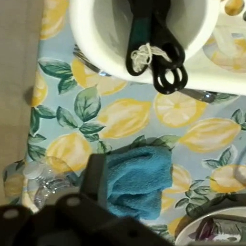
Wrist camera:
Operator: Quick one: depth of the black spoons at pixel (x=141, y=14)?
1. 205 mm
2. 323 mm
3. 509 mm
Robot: 2
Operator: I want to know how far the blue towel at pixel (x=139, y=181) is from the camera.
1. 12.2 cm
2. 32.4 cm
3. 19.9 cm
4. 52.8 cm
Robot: 4
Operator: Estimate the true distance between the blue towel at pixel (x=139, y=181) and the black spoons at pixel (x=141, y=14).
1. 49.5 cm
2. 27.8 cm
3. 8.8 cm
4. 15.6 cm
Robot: 2
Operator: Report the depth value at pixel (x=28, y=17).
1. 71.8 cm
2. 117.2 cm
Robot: 2
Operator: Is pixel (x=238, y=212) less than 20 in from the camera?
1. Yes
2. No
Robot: 2
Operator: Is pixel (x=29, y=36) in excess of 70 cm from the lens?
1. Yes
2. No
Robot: 1
